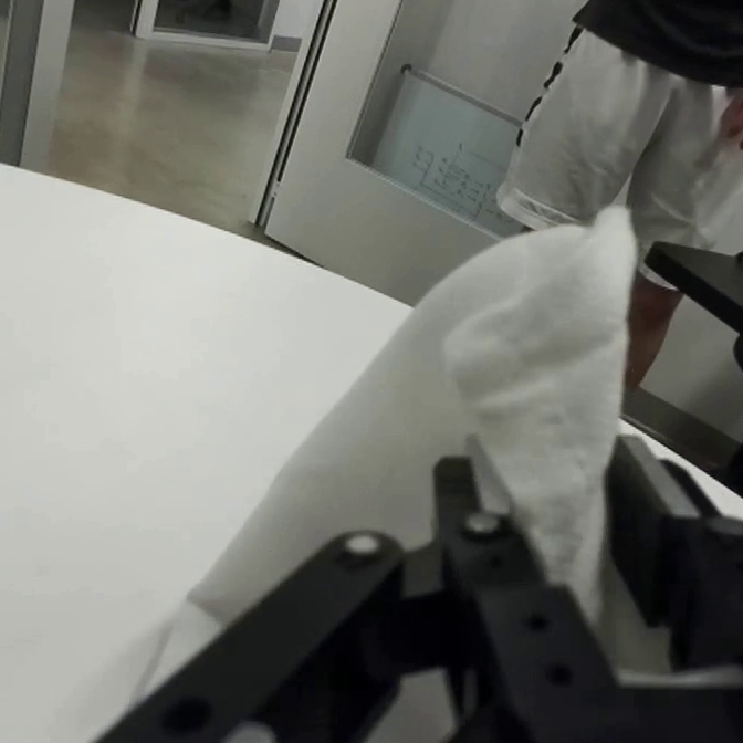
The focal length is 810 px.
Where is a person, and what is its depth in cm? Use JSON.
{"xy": [625, 123], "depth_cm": 138.2}
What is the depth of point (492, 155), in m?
2.18
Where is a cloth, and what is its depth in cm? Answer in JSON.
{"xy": [542, 365], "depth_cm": 15.8}
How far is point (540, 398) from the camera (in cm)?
15.6
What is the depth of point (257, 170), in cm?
291.4
